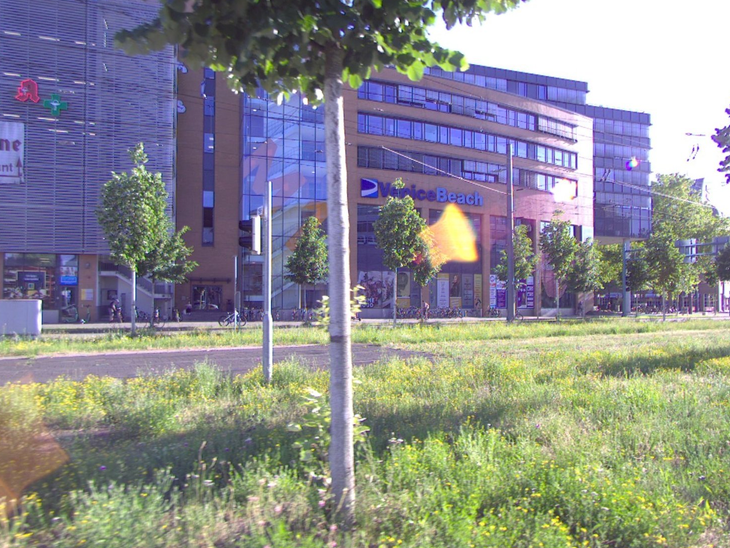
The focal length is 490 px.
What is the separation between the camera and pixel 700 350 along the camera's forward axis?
1287 centimetres

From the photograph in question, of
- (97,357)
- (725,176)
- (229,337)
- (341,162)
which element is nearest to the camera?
(341,162)

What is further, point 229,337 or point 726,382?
point 229,337

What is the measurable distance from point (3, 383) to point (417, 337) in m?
13.5

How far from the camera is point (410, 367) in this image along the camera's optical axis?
9.34 metres

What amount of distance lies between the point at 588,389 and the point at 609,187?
68798mm

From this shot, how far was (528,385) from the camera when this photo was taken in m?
7.28

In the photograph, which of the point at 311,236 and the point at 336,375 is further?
the point at 311,236

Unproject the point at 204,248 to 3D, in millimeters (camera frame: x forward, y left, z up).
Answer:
(41625, 13808, 2132)

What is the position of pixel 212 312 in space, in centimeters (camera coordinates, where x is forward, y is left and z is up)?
(3880, 1229, -302)

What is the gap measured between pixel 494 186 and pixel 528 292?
12.1 metres

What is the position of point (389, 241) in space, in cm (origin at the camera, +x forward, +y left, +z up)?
(2200, -108, 138)

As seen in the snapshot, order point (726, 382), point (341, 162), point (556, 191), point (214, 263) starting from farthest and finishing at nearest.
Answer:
point (556, 191)
point (214, 263)
point (726, 382)
point (341, 162)

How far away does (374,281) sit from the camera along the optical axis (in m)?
47.3

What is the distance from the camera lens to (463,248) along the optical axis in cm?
5156

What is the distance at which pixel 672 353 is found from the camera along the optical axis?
41.3 feet

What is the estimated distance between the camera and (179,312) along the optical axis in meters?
38.3

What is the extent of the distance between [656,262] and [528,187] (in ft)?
77.5

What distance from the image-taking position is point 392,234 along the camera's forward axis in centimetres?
2275

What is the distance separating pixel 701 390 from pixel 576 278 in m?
44.1

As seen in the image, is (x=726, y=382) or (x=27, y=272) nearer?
(x=726, y=382)

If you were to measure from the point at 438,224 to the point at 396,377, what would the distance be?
47678 millimetres

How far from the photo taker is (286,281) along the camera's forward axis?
1600 inches
